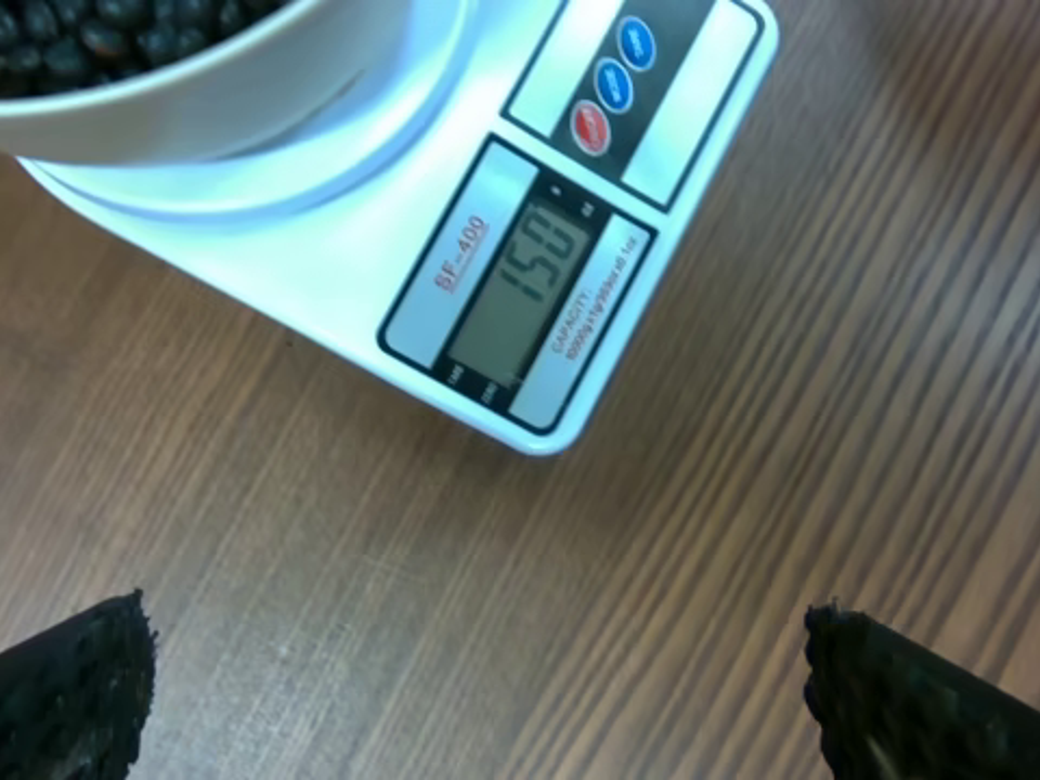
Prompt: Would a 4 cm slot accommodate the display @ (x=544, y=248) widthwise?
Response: yes

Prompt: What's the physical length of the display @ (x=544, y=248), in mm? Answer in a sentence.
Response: The longest visible dimension of the display @ (x=544, y=248) is 50 mm.

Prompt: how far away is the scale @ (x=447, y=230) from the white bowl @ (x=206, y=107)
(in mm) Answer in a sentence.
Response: Measured point to point, the white bowl @ (x=206, y=107) and the scale @ (x=447, y=230) are 79 mm apart.

